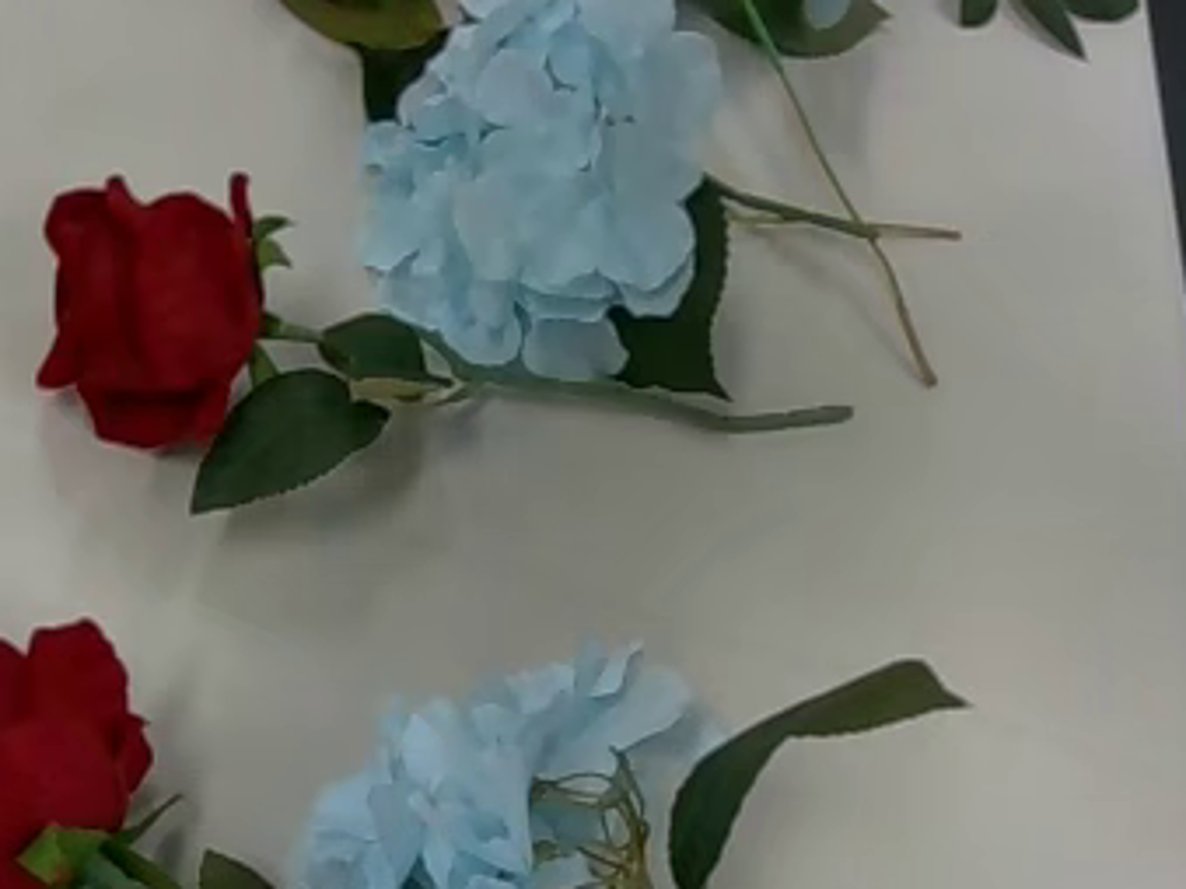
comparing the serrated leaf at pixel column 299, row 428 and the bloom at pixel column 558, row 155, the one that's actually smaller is the serrated leaf.
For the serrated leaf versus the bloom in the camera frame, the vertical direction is down.
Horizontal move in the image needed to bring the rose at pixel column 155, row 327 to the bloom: right.
